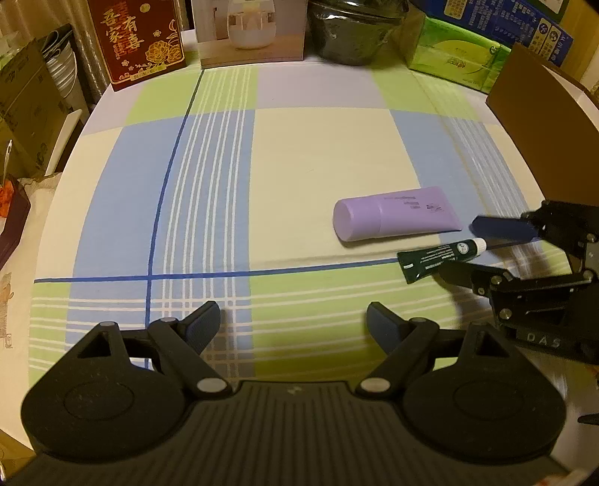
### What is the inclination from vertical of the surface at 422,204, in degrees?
76

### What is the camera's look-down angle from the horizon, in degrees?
64

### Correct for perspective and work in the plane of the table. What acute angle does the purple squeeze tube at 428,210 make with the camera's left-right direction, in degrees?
11

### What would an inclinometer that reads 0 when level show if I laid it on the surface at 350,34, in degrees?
74

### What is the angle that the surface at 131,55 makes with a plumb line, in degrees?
3

